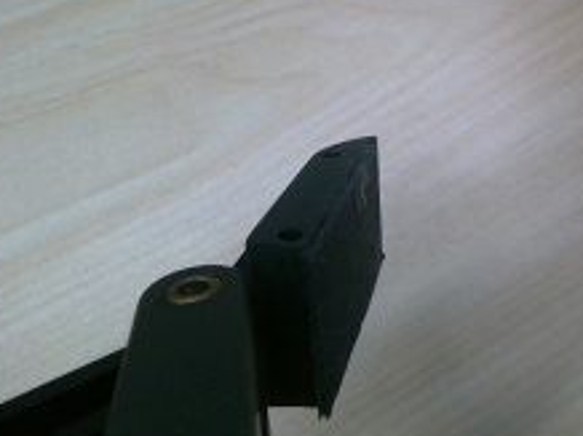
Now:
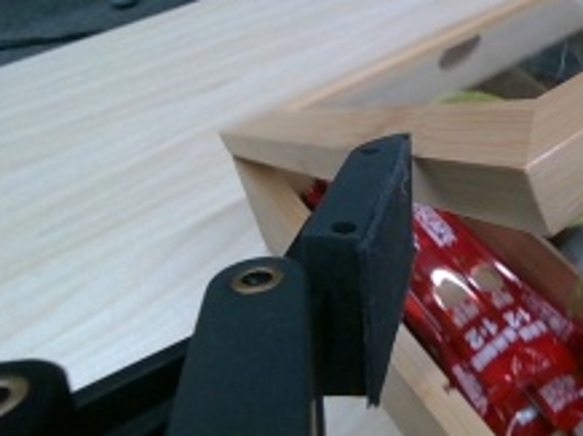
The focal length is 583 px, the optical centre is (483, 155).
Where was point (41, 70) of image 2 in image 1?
out of view
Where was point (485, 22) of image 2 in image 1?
out of view
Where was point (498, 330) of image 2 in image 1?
out of view
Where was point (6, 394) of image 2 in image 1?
on the gripper
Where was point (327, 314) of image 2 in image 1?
on the gripper
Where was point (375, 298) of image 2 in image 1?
on the gripper
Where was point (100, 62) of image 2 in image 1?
out of view
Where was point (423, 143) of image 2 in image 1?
moved
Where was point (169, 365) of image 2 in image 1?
on the gripper
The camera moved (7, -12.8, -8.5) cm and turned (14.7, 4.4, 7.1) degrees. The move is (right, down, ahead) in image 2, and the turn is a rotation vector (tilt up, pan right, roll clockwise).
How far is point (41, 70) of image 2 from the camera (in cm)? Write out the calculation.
In image 1: out of view, so can't triangulate
Depth by eye ≈ 41.9 cm
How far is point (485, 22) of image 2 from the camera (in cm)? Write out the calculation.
In image 1: out of view, so can't triangulate
Depth by eye ≈ 35.4 cm
